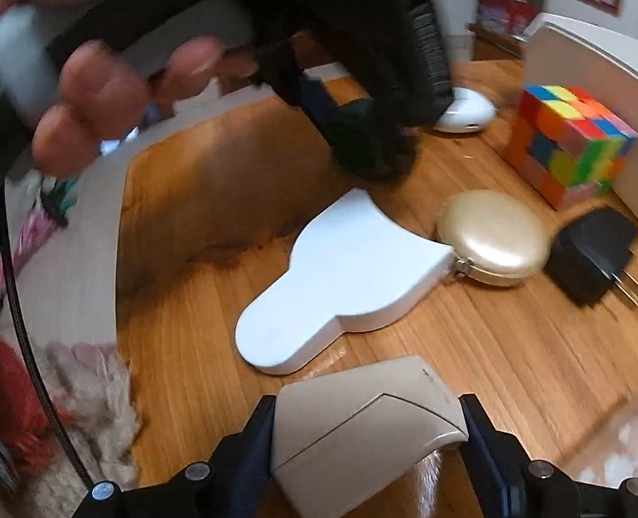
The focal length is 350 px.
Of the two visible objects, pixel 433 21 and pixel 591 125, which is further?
pixel 591 125

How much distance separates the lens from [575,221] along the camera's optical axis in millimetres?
129

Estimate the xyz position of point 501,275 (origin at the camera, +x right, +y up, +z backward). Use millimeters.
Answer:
(75, -5, -129)

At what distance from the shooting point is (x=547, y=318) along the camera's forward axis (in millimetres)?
126

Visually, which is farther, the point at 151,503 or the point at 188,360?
the point at 188,360

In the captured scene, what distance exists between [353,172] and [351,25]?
0.106m

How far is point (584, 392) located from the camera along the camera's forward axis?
10.3 cm

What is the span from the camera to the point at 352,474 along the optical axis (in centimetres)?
8.0

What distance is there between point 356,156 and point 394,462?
0.476 feet

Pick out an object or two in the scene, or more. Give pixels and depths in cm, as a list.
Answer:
- black charger (593, 255): 11.5 cm
- flat white case (349, 275): 12.9 cm
- beige wedge-shaped case (365, 455): 8.3 cm

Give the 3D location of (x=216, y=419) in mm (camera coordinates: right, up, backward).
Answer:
(-42, -61, -123)

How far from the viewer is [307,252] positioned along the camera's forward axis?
0.139 m

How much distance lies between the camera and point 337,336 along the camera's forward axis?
0.132 m

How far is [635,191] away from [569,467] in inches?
6.62

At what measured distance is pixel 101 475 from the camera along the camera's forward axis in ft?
0.348

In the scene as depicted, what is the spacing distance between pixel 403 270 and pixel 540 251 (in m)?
0.066

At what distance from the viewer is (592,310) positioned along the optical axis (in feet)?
0.405

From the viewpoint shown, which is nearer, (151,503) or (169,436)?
(151,503)
